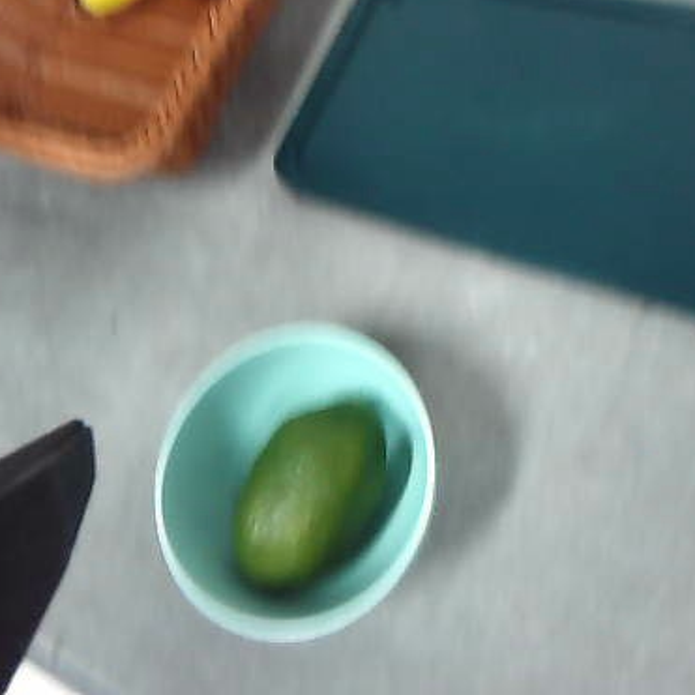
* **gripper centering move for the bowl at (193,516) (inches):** left: 3.5 / down: 6.5
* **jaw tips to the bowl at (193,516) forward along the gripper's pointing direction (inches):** 7.4
